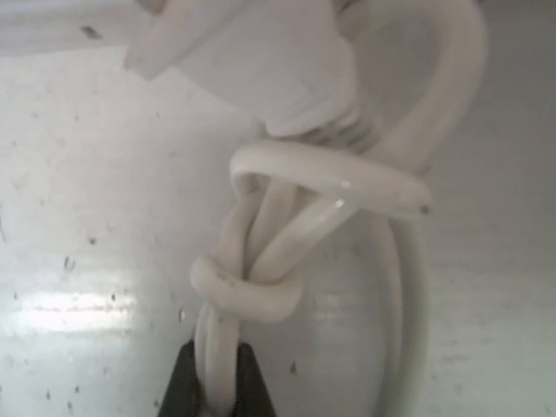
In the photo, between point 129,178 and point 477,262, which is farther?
point 477,262

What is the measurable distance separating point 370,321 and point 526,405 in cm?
5.3

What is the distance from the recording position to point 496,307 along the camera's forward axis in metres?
0.109

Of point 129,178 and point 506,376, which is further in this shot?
point 506,376

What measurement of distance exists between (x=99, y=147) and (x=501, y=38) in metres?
0.107

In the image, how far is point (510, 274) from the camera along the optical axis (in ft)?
0.354

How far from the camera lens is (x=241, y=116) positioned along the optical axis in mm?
86

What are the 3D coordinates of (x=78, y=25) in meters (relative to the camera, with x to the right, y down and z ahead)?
(-0.051, -0.043, 0.073)

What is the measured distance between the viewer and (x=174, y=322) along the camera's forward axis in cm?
9.6

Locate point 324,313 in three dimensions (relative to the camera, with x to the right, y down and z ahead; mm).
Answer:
(12, 27, 101)

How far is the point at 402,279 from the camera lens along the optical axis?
103 millimetres

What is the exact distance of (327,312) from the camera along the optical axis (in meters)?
0.101

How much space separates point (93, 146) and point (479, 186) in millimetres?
104

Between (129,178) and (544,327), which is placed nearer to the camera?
(129,178)

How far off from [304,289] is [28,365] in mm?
84

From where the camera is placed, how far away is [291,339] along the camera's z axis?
10.1 centimetres

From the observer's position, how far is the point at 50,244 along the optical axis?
84mm

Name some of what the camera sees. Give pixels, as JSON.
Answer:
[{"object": "knotted white cord", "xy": [334, 182]}]
